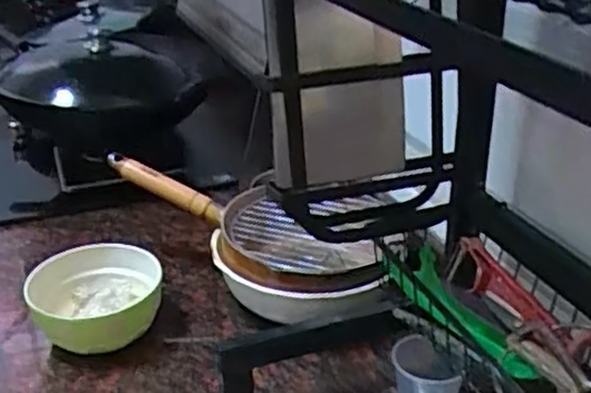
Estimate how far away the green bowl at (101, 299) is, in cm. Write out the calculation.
Opposite edges: (23, 298), (161, 298)
Physical span ≈ 16.0 cm
Span in pixels = 161 - 23 = 138 px
Focal length ≈ 730 px
Distance = focal length · physical span / span in pixels = 730 · 16.0 / 138 = 84.6 cm
